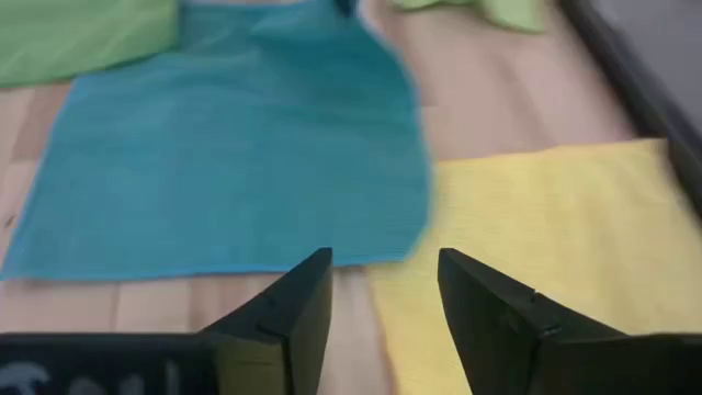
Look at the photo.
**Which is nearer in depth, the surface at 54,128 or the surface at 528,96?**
the surface at 54,128

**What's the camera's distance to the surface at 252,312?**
about 65 millimeters

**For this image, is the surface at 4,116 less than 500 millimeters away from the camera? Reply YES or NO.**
YES

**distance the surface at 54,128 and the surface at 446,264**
about 325 millimeters

